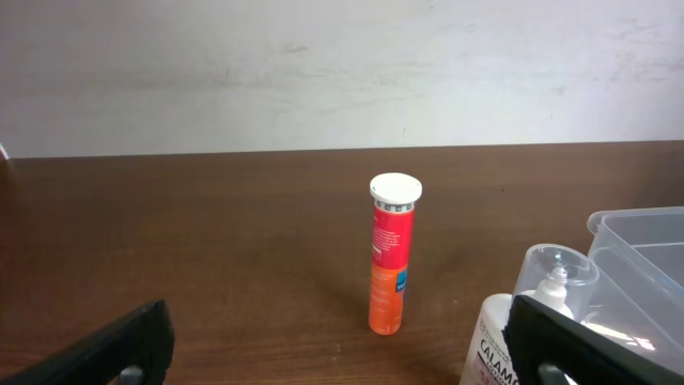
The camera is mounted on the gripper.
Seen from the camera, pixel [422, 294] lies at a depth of 0.33 m.
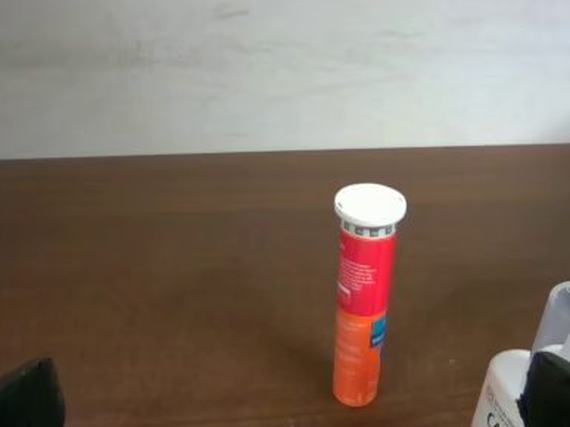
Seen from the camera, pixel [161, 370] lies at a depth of 0.32 m.
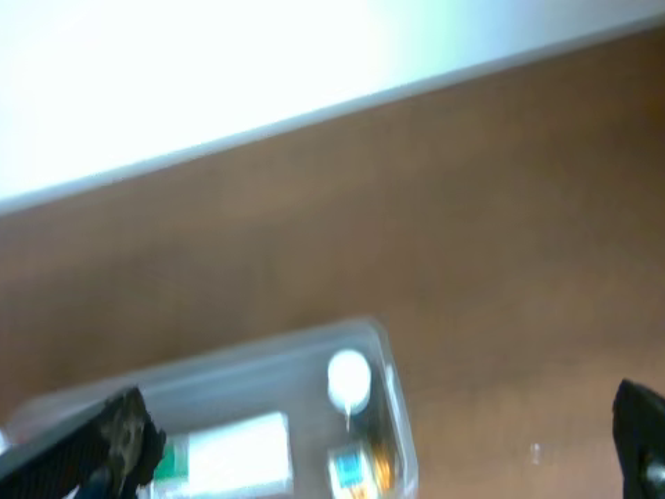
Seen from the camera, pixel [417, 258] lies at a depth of 0.49 m.
